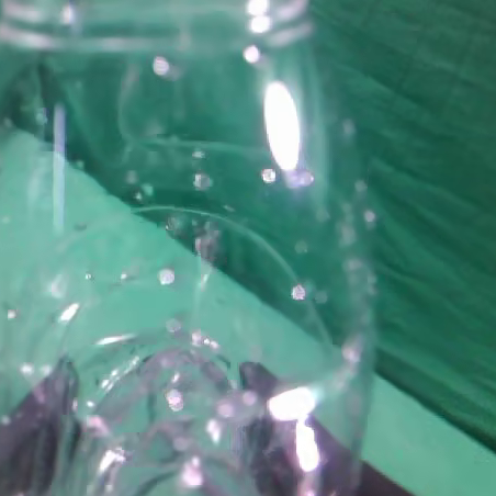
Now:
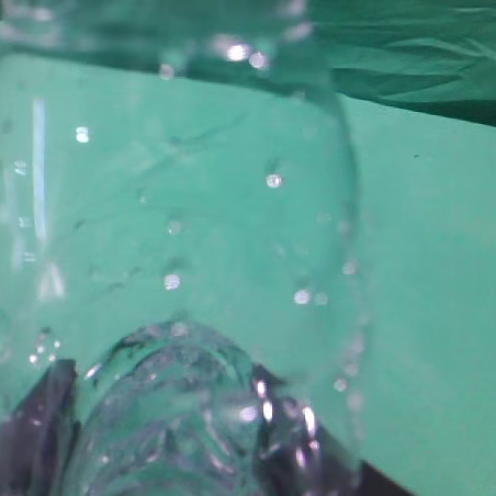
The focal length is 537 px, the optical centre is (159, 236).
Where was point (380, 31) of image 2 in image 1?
[468, 368]
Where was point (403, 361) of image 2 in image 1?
out of view
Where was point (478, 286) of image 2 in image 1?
out of view
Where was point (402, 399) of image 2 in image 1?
out of view
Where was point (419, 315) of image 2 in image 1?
out of view
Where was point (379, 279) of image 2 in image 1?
out of view
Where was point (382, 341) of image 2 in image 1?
out of view
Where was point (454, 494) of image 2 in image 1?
out of view
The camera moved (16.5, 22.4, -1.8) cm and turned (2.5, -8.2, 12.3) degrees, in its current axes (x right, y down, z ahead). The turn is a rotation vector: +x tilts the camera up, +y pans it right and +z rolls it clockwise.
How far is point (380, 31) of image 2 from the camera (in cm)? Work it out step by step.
Same point in image 1: (468, 368)
Lens distortion: small
Corrected for the turn = (468, 368) rotated by (-2.5, 8.2, -12.3) degrees = (611, 322)
Shift in y = 322 - 31 = 291 px
Pixels from centre = 322 - 236 = 86 px
Depth = (focal length · move down - pixels from centre · move ahead) / shift = (537 · 22.4 - 86 · (-1.8)) / 291 = (12028.8 - (-154.8)) / 291 = 12183.6 / 291 = 41.9 cm
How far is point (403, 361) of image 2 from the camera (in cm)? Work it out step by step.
Same point in image 1: out of view, so can't triangulate
Estimated depth ≈ 22.4 cm
